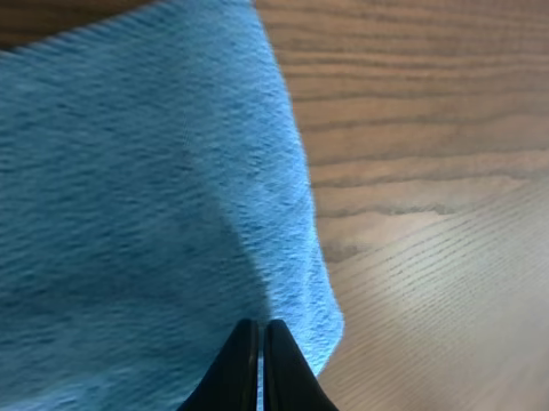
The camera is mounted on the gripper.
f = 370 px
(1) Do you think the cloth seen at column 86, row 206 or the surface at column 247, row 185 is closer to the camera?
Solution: The cloth seen at column 86, row 206.
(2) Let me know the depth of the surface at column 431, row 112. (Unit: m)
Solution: 0.200 m.
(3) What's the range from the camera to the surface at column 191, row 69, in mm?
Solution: 98 mm.
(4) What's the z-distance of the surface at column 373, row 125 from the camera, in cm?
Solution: 17.5 cm.
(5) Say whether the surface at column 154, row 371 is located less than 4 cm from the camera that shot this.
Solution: No.
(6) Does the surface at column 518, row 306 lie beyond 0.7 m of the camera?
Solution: No.
